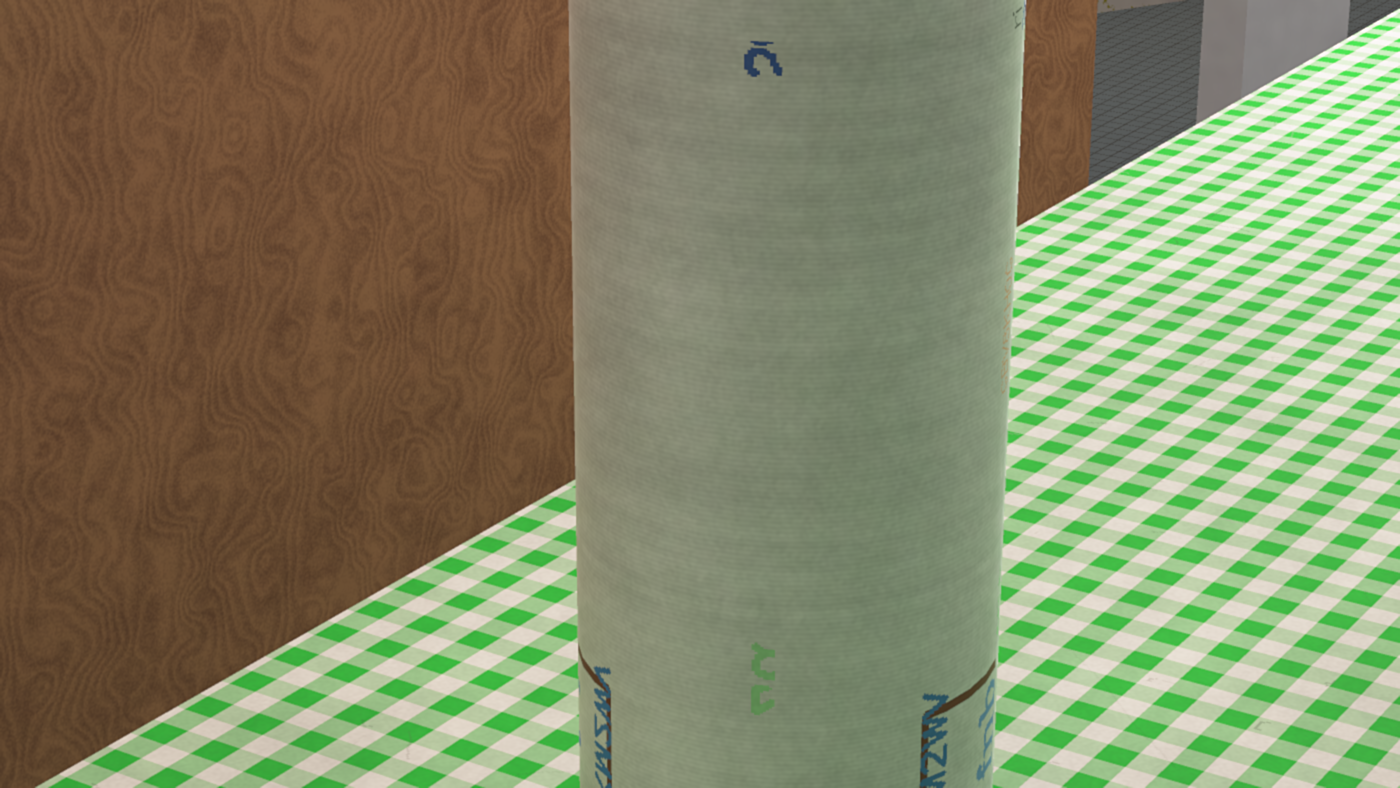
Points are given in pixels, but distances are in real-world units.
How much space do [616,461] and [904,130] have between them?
0.178ft

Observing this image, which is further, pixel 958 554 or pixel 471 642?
pixel 471 642

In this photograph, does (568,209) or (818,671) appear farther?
(568,209)

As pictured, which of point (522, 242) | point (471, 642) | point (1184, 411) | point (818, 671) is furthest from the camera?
point (522, 242)

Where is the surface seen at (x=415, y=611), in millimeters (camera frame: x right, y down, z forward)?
(-44, 34, 469)

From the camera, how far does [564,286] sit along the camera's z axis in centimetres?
90.1

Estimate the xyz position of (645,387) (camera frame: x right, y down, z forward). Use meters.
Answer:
(-0.006, -0.001, 0.348)

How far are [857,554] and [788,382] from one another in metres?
0.023

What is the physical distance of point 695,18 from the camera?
328 millimetres

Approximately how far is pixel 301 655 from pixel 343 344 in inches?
14.43

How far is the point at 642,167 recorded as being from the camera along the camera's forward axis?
1.109 ft

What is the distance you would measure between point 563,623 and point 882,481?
5.03 inches

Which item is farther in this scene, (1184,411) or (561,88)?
(561,88)

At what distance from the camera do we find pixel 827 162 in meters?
0.331

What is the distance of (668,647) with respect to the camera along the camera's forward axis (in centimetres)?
35.7

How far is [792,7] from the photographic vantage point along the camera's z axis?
1.064 feet

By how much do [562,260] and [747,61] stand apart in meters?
0.572

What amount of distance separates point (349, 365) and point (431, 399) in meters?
0.041

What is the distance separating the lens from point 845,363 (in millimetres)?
340

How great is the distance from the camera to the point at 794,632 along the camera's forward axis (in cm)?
35.2

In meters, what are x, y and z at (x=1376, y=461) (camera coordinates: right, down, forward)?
(0.118, 0.012, 0.526)

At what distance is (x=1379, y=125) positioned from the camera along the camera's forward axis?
72.0 cm

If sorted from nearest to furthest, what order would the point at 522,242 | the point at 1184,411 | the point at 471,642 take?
the point at 471,642 < the point at 1184,411 < the point at 522,242
